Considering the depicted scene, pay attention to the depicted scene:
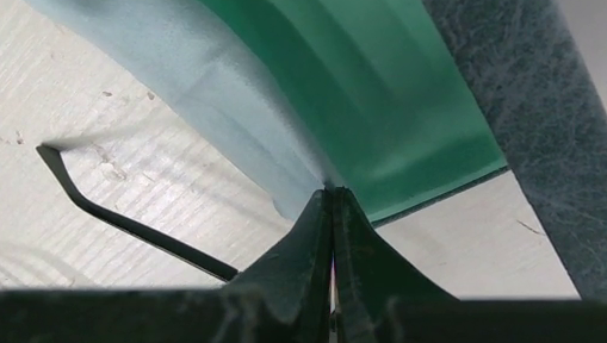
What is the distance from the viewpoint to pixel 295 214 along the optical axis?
18.1 centimetres

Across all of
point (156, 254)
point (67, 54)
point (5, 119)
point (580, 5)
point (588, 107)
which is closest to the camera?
point (588, 107)

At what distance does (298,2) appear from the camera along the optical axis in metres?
0.155

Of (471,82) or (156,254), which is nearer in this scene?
(471,82)

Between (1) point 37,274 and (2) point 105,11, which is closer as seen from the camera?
(2) point 105,11

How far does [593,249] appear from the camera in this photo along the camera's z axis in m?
0.084

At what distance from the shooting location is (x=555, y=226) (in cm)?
8.3

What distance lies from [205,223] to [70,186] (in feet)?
0.174

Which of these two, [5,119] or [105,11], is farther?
[5,119]

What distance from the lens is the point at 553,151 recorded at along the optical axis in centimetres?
7.8

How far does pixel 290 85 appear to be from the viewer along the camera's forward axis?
169mm

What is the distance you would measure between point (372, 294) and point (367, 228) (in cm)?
3.6

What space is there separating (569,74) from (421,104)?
0.295 feet

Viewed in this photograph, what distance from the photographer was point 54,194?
0.720 feet

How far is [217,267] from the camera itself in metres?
0.181

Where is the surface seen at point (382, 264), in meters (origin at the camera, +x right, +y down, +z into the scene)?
(0.014, 0.016, 0.089)

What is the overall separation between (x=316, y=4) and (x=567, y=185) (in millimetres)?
99

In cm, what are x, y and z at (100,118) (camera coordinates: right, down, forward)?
(-7.5, -2.0, 19.5)

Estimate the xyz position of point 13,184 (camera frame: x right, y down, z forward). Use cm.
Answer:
(-11.9, 0.5, 22.1)

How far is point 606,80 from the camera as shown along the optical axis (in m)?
0.152

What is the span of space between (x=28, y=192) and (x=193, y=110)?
0.321 ft

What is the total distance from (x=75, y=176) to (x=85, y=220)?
0.022 meters

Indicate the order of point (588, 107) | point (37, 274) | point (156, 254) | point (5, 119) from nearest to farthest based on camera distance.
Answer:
1. point (588, 107)
2. point (5, 119)
3. point (156, 254)
4. point (37, 274)
